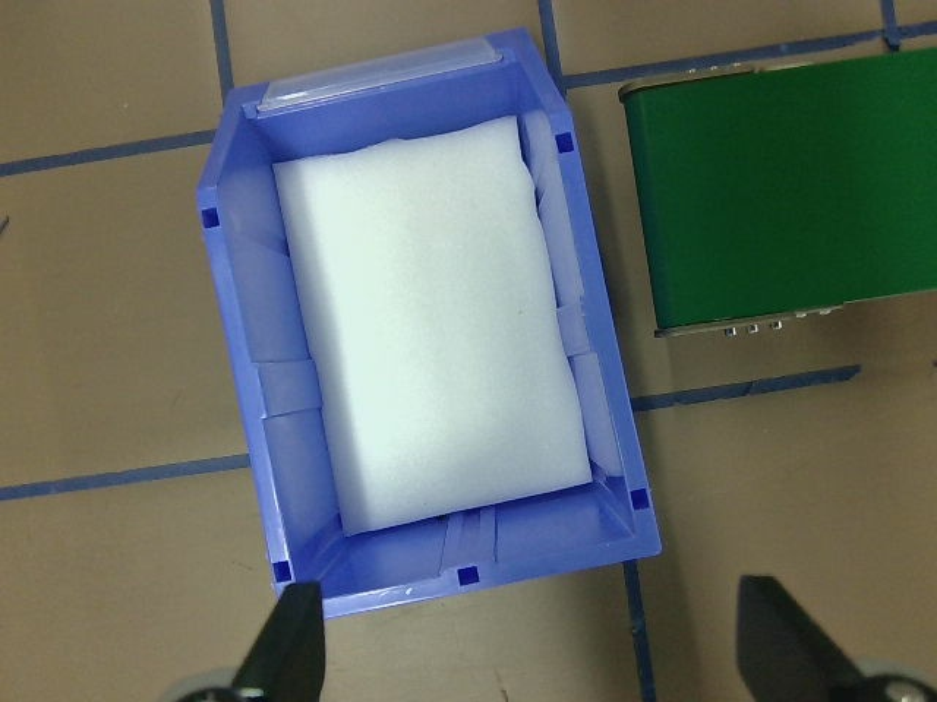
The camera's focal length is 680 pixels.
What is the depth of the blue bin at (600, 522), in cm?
40.8
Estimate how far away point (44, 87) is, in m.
0.51
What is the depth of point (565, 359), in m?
0.45
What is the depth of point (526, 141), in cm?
45.7
